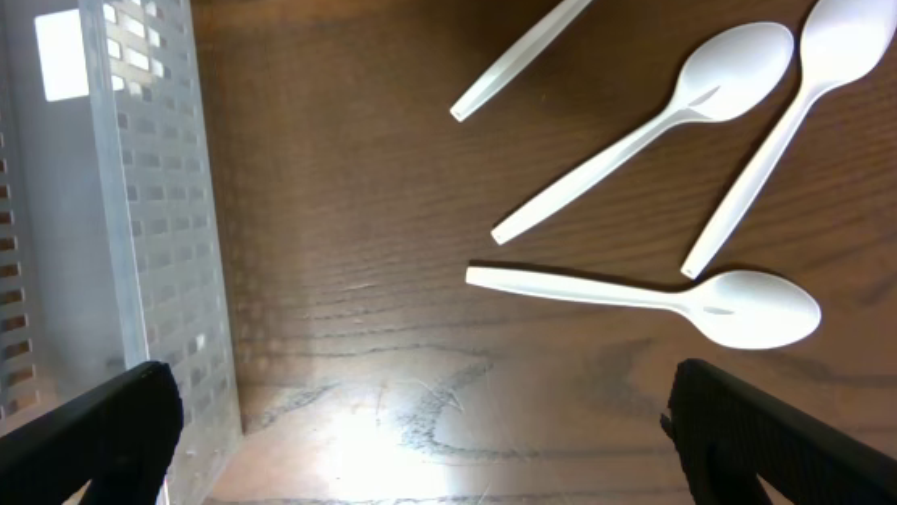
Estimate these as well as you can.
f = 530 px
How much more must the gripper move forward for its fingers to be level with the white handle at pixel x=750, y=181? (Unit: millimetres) Approx. 158 millimeters.
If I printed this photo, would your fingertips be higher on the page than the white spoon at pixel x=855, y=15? No.
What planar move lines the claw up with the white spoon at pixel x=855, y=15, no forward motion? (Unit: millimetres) 200 millimeters to the right, 55 millimeters up.
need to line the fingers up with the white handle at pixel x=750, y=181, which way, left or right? Right.
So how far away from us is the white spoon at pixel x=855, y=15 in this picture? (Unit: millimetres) Approx. 237 millimeters.
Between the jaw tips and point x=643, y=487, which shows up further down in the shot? Point x=643, y=487.
